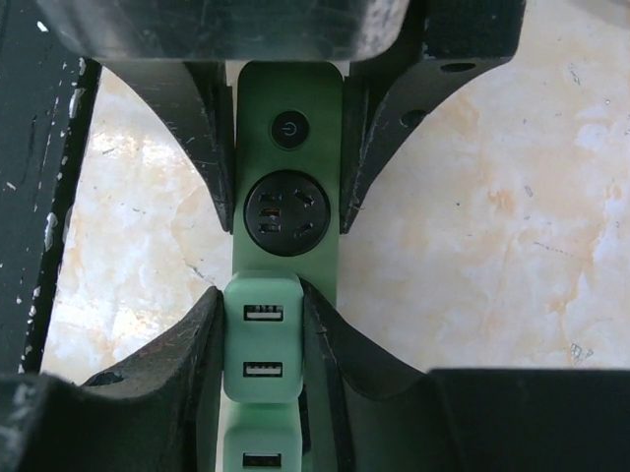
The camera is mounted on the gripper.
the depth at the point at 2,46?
191 mm

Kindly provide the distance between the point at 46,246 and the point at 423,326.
192 mm

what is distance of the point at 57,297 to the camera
200 mm

